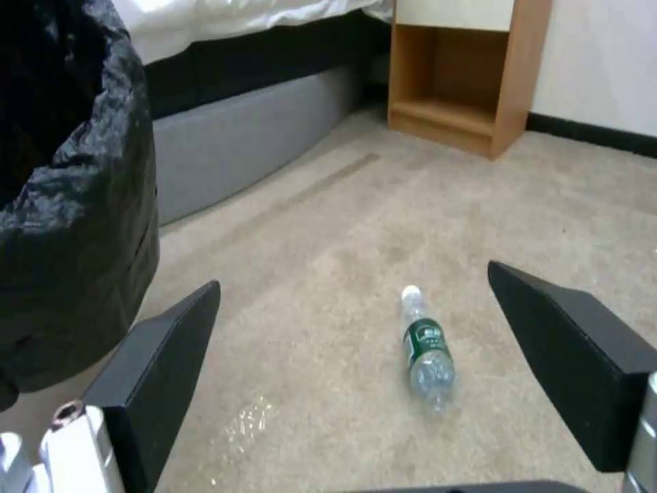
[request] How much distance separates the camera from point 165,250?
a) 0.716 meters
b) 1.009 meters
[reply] a)
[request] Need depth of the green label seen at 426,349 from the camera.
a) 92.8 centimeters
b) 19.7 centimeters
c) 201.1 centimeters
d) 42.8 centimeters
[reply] d)
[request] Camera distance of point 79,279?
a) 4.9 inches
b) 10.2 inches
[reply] b)
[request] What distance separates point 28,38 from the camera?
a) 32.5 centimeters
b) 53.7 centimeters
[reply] a)
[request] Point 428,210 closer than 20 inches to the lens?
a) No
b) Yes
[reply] a)
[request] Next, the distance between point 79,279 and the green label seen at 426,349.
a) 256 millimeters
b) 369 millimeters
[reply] b)
